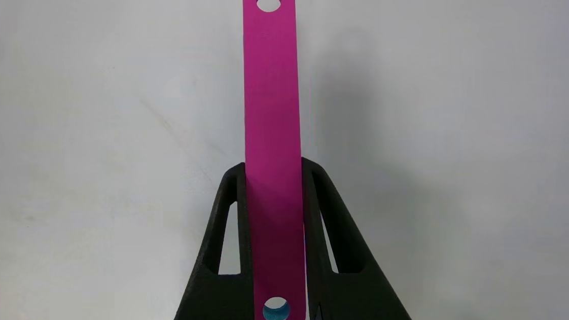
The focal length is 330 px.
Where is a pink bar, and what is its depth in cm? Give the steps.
Location: (272, 126)
Endpoints: (245, 167), (301, 164)
Size in pixels = sqrt((301 - 245)^2 + (167 - 164)^2) = 56 px
Physical size: about 2.0 cm
Distance from the camera = focal length * physical size / size in pixels = 330 * 2.0 / 56 = 11.8 cm
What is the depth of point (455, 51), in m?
0.171
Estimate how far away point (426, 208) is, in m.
0.160
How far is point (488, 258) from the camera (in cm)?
15.4
